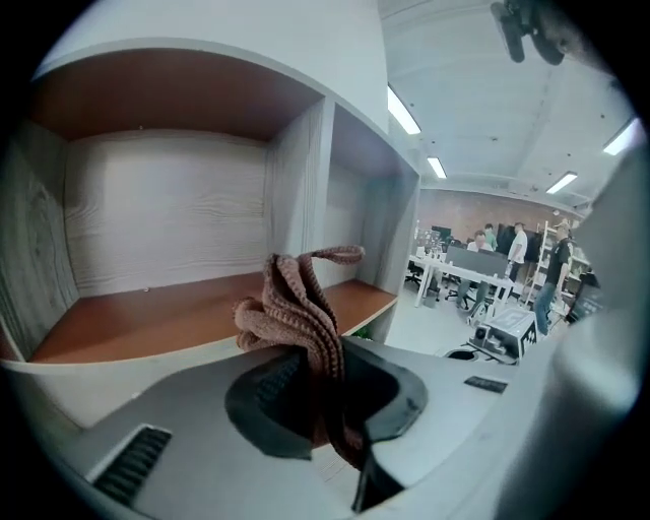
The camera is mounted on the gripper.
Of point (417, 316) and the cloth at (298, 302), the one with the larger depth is point (417, 316).
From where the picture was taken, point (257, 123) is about 5.5 inches away.
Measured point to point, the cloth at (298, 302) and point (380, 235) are 12.2 inches apart.
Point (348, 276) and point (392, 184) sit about 9.8 inches from each other.
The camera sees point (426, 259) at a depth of 79.4 inches.
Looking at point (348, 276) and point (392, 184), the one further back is point (348, 276).
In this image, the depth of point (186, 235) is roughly 6.2 inches.
